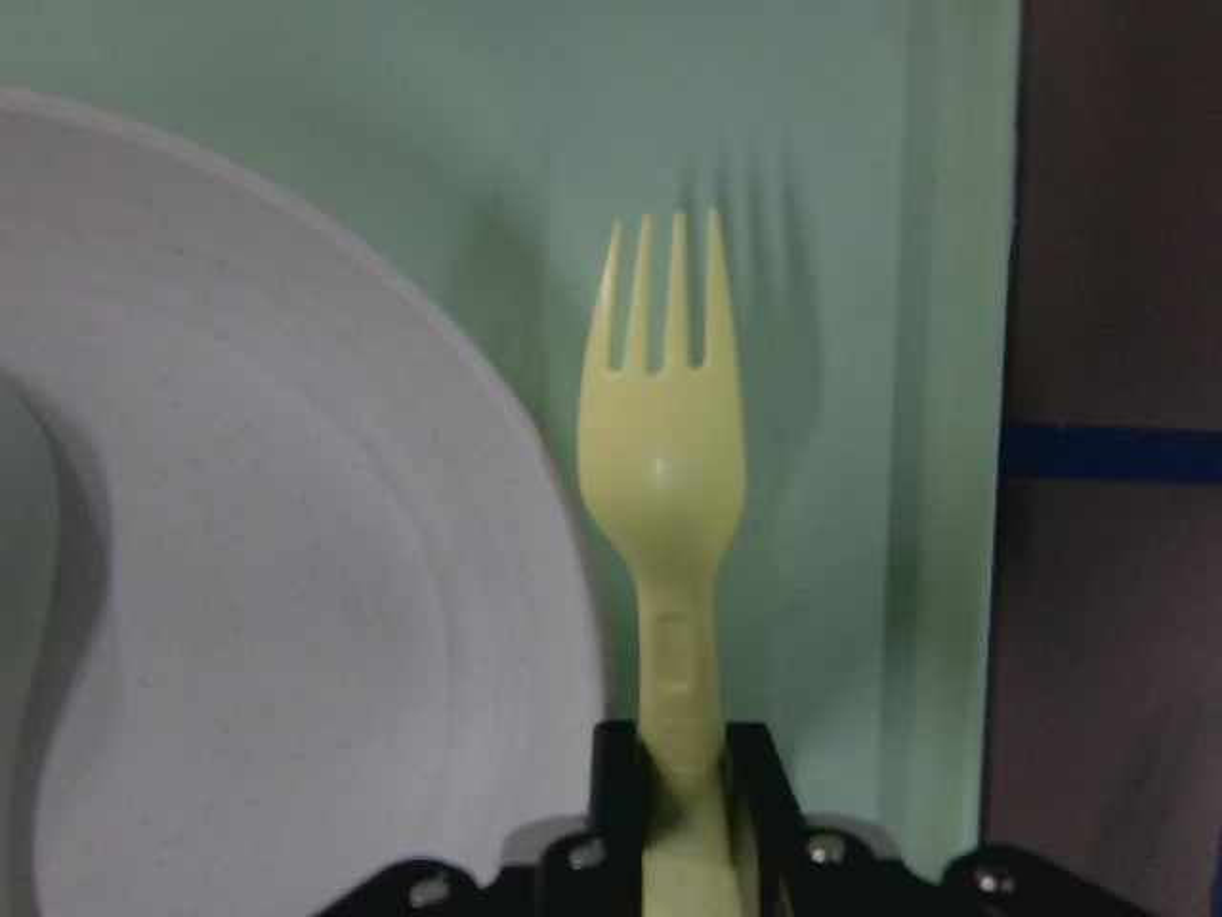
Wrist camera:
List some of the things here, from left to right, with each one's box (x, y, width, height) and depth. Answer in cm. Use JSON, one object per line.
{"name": "white plate", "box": [0, 92, 605, 825], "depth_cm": 16.6}
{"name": "light green tray", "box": [0, 0, 1018, 871], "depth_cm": 15.7}
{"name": "grey-green plastic object", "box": [0, 378, 59, 539], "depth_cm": 16.1}

